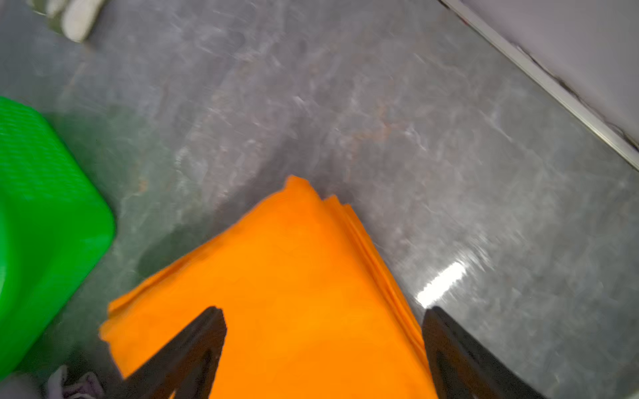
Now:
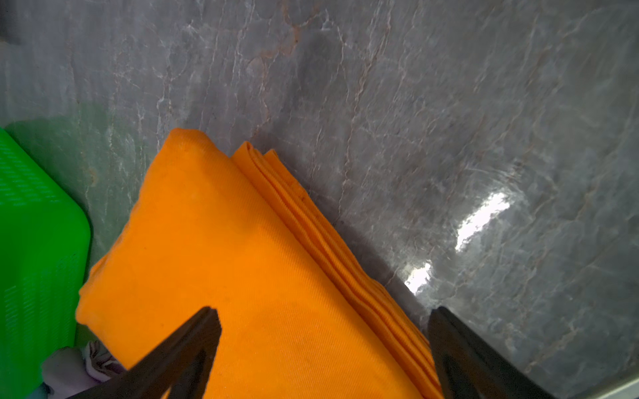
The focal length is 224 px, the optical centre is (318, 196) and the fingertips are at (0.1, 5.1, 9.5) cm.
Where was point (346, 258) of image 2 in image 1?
[404, 302]
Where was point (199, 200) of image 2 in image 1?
[303, 236]
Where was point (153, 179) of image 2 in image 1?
[261, 210]
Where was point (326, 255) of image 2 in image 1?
[392, 298]
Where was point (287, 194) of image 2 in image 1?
[365, 243]
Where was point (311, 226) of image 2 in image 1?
[380, 272]
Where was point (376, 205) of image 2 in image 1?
[425, 263]
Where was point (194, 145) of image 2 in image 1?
[309, 192]
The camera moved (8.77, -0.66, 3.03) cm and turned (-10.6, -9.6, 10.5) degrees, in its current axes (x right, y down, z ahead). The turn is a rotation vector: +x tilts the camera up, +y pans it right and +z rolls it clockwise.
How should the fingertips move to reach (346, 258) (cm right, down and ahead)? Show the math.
In image 1: (404, 302)
Lens distortion: small
With the camera's turn undone = (404, 302) rotated by (10.6, 9.6, -10.5) degrees = (458, 241)
Disparity in x = 458 − 346 = 112 px
Pixels from centre = 458 − 318 = 140 px
Depth = (focal length × move right − pixels from centre × move ahead) ÷ disparity = (224 × 8.77 − 140 × 3.03) ÷ 112 = (1964.48 − 424.2) ÷ 112 = 1540.28 ÷ 112 = 13.8 cm
Right of the camera ≈ 1.8 cm
Down from the camera ≈ 3.5 cm
From the fingertips = (right, down, depth) − fingertips = (1.8, 3.5, 13.8) − (0.1, 5.1, 9.5) = (1.7, -1.6, 4.3) cm
Between the fingers? no
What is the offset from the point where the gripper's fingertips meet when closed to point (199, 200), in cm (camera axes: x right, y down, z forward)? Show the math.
In image 1: (303, 236)
Lens distortion: small
With the camera's turn undone = (303, 236) rotated by (10.6, 9.6, -10.5) degrees = (344, 193)
Disparity in x = 344 − 199 = 145 px
Pixels from centre = 344 − 318 = 26 px
Depth = (focal length × move right − pixels from centre × move ahead) ÷ disparity = (224 × 8.77 − 26 × 3.03) ÷ 145 = (1964.48 − 78.78) ÷ 145 = 1885.7 ÷ 145 = 13.0 cm
Right of the camera = (x − centre x) × depth ÷ focal length = (199 − 318) × 13.0 ÷ 224 = -6.9 cm
Down from the camera = (y − centre y) × depth ÷ focal length = (200 − 196) × 13.0 ÷ 224 = 0.2 cm
From the fingertips = (right, down, depth) − fingertips = (-6.9, 0.2, 13.0) − (0.1, 5.1, 9.5) = (-7.0, -4.9, 3.5) cm
Between the fingers? no
